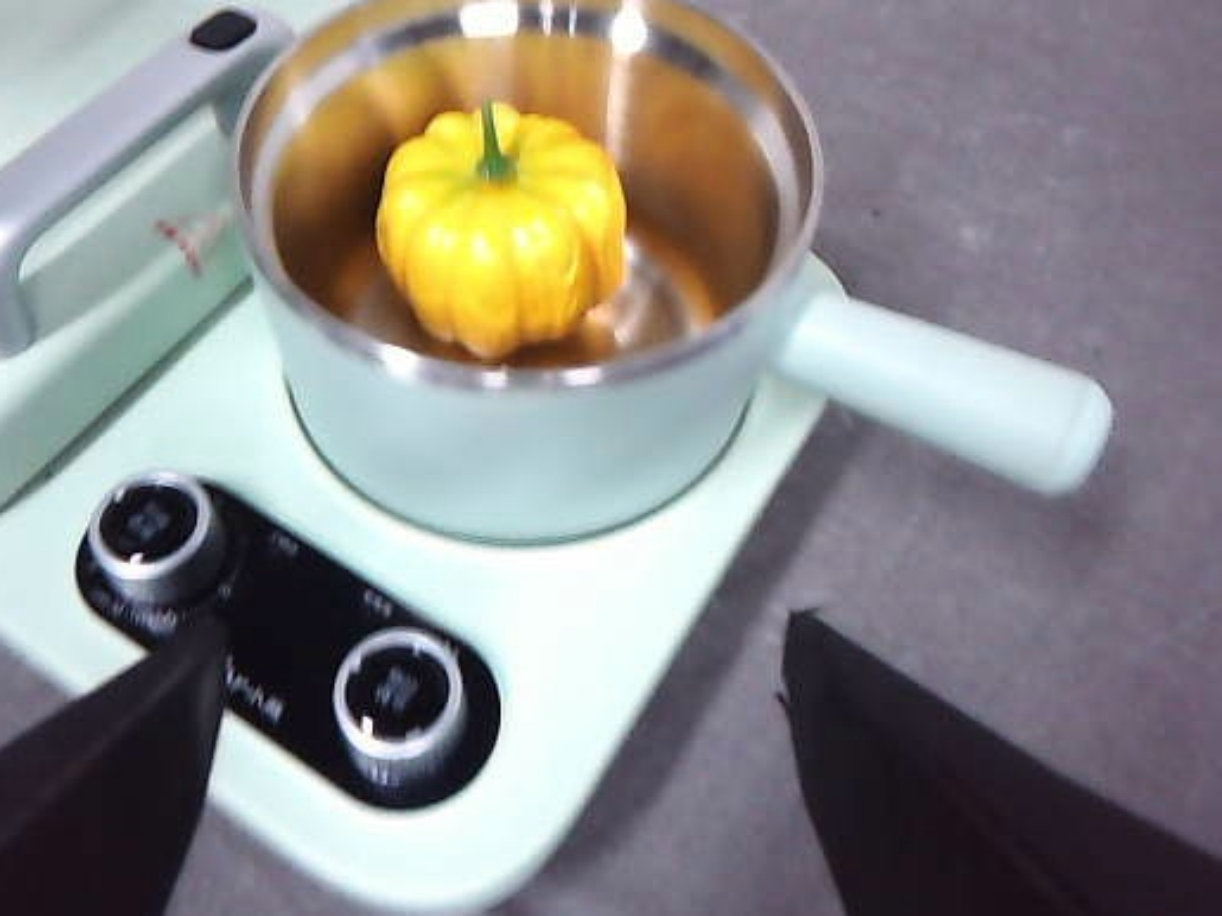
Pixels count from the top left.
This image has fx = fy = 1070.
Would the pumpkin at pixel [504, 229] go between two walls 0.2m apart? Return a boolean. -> true
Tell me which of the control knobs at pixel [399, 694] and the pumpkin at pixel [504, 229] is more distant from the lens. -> Looks like the pumpkin.
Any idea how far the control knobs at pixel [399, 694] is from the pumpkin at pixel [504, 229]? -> Somewhere around 13.6cm.
